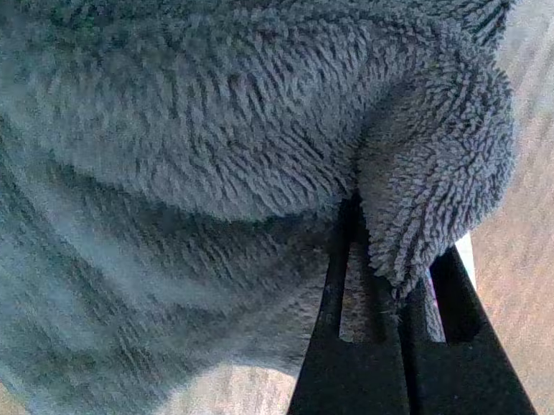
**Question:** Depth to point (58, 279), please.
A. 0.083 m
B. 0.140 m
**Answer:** B. 0.140 m

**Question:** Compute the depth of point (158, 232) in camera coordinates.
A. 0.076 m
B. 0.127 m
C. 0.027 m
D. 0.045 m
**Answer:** B. 0.127 m

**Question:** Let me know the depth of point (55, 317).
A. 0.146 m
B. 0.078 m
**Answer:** A. 0.146 m

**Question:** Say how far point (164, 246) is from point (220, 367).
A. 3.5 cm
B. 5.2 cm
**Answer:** B. 5.2 cm

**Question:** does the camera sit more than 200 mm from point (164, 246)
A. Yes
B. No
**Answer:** B. No

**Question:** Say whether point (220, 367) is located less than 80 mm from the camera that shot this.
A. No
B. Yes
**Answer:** A. No

